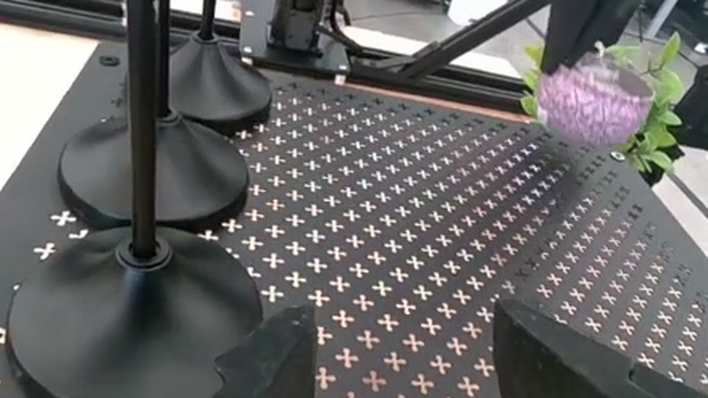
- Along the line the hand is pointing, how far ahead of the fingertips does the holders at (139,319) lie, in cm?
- 2.1 centimeters
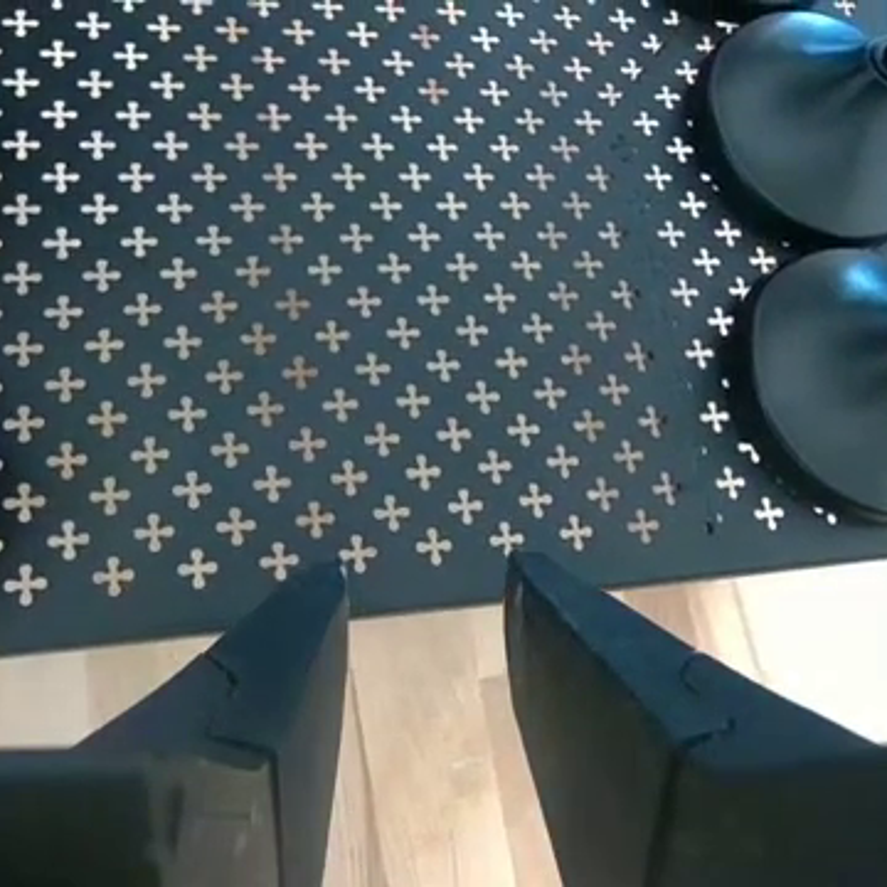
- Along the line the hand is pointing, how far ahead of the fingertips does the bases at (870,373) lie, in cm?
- 7.8 centimeters
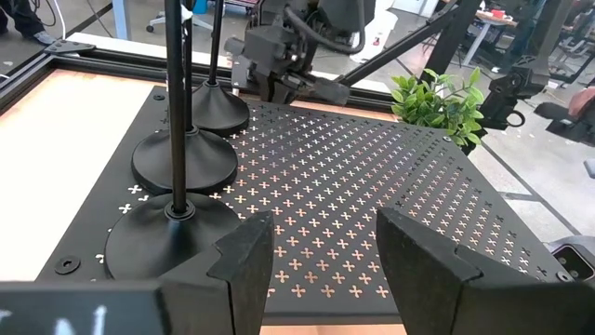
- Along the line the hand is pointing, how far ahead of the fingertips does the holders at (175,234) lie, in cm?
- 2.4 centimeters
